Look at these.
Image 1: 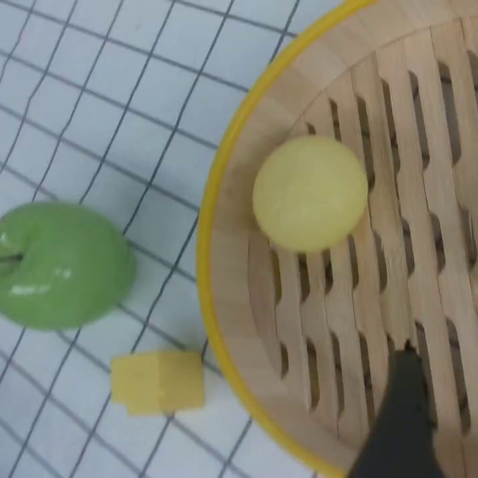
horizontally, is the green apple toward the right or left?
Left.

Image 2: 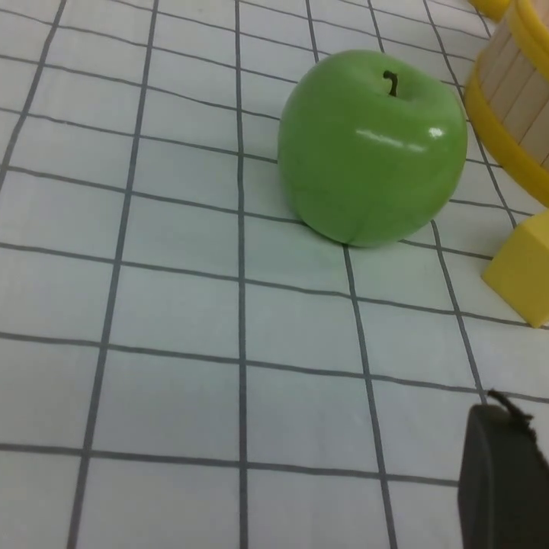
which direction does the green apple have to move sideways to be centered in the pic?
Left.

